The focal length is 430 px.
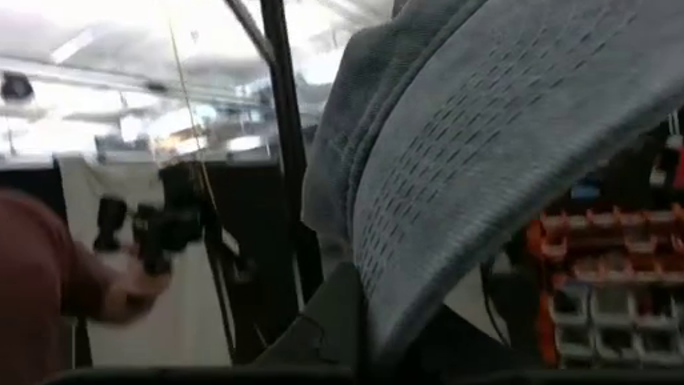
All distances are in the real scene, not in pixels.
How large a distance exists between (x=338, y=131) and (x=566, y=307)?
235.7 cm

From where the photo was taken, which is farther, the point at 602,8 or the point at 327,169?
the point at 327,169

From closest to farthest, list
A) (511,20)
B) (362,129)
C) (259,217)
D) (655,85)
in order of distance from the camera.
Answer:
(655,85)
(511,20)
(362,129)
(259,217)

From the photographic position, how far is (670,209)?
1885mm

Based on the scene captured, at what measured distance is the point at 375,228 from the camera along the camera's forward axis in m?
0.095

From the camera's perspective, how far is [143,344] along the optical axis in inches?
87.48

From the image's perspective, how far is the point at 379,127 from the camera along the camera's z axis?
107 millimetres

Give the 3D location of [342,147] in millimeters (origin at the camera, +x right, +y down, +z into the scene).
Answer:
(0, -12, 120)

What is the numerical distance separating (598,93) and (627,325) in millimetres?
2342

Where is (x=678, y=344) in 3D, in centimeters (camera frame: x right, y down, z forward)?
(143.0, 65.0, 186.1)

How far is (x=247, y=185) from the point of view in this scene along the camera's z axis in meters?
3.002

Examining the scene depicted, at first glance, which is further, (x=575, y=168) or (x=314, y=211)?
(x=314, y=211)

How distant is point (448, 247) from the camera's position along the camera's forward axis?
7.5cm

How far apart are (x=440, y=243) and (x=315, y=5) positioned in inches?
153.18

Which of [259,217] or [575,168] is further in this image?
[259,217]

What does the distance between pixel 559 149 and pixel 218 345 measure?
2.890m

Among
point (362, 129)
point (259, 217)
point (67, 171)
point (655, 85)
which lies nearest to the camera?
point (655, 85)

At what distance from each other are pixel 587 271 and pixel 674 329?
38.9cm

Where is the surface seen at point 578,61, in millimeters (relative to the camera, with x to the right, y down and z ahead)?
(40, -22, 75)

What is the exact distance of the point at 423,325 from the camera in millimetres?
71

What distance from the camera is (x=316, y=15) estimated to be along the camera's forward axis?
372.4cm

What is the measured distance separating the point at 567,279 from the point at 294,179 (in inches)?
72.87

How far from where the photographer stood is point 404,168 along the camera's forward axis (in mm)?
93
